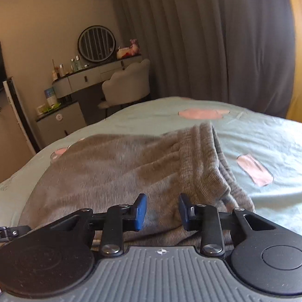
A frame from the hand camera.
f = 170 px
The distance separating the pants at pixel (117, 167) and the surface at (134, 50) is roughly one hundred seventy-nine centimetres.
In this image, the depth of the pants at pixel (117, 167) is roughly twenty-seven centimetres.
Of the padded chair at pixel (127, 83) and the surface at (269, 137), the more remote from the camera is the padded chair at pixel (127, 83).
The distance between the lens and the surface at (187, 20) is one hundred five centimetres.
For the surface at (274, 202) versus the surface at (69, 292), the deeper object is the surface at (274, 202).
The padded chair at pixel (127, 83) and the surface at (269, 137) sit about one hundred twenty-four centimetres from each other.
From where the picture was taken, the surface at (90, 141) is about thirty-six centimetres away.
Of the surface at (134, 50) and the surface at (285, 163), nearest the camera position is the surface at (285, 163).
